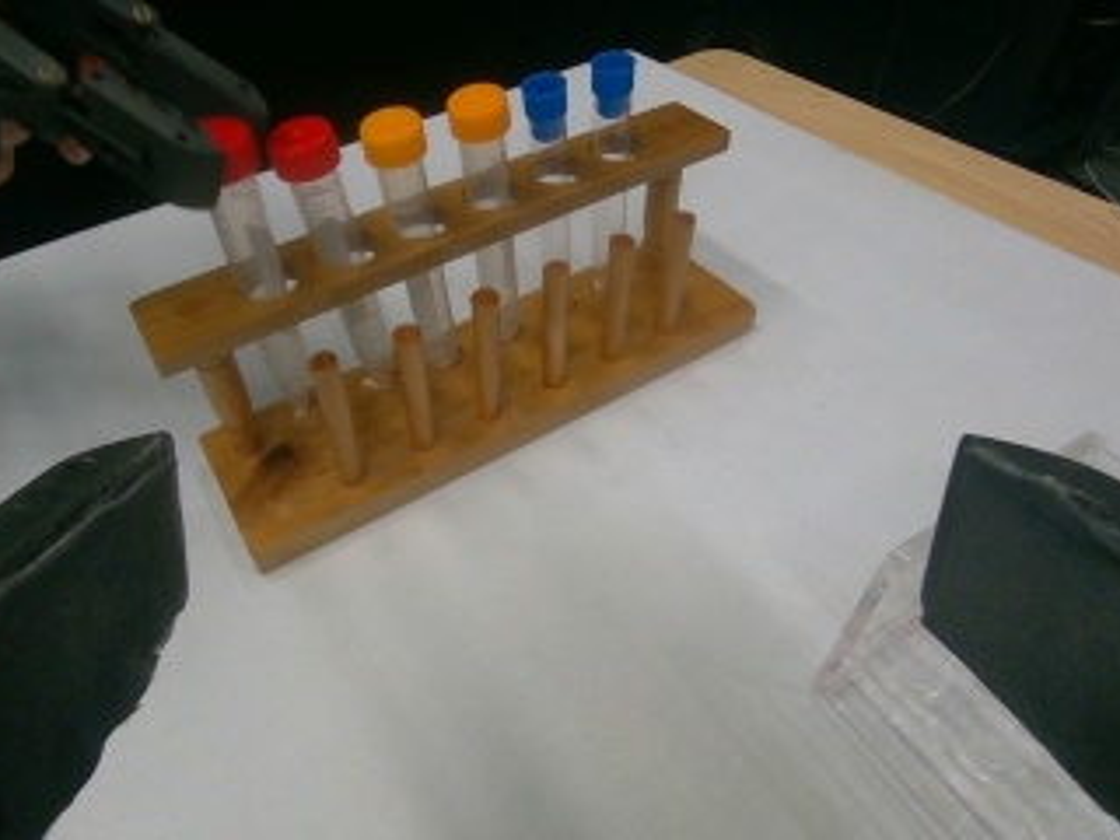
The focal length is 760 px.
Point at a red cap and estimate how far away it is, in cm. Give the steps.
Location: (302, 138)
Opposite edges: (271, 148), (337, 148)
Size in pixels = 337 - 271 = 66 px
Actual size ≈ 2.0 cm
Distance from the camera = focal length × actual size / size in pixels = 760 × 2.0 / 66 = 23.0 cm
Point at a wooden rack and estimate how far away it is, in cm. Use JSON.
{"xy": [320, 467], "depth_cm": 29.2}
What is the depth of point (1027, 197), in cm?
44.4
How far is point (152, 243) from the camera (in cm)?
44.3
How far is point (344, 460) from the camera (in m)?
0.275
